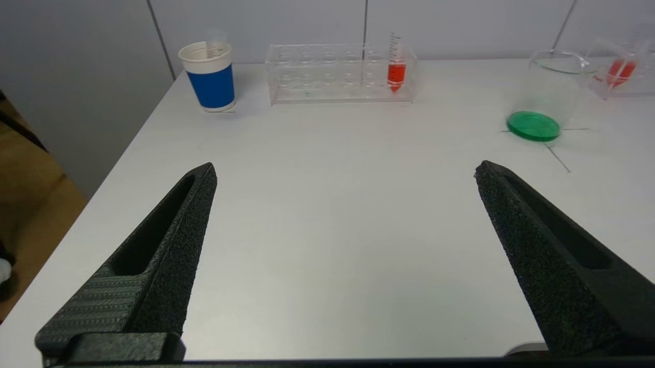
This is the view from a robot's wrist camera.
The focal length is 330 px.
1. Give the depth of pixel (22, 184) relative to the camera.
Options: 253.4 centimetres | 93.7 centimetres | 154.1 centimetres | 57.0 centimetres
154.1 centimetres
2. In this picture, how far from the camera is pixel (124, 197)?
Options: 136.0 centimetres | 246.6 centimetres | 41.3 centimetres | 75.0 centimetres
41.3 centimetres
3. How much greater is the camera distance to pixel (525, 163) than to pixel (517, 191)?
Options: 58.5 centimetres | 33.6 centimetres | 102.0 centimetres
33.6 centimetres
4. Please report the distance between the lens and pixel (178, 139).
Options: 103.9 centimetres | 215.4 centimetres | 50.2 centimetres
50.2 centimetres
5. camera to pixel (52, 124) distance pls
Options: 86.5 centimetres | 130.1 centimetres
86.5 centimetres
6. Find the distance between pixel (175, 99) and the camera.
Options: 93.5 centimetres | 59.1 centimetres | 37.3 centimetres
59.1 centimetres
7. how far is pixel (525, 163) from pixel (178, 139) in real life
Options: 49.8 centimetres | 83.7 centimetres | 140.7 centimetres | 236.5 centimetres
49.8 centimetres
8. What is the direct line distance between pixel (22, 184) and pixel (52, 124)?
Options: 99.0 centimetres | 48.1 centimetres | 23.3 centimetres
99.0 centimetres
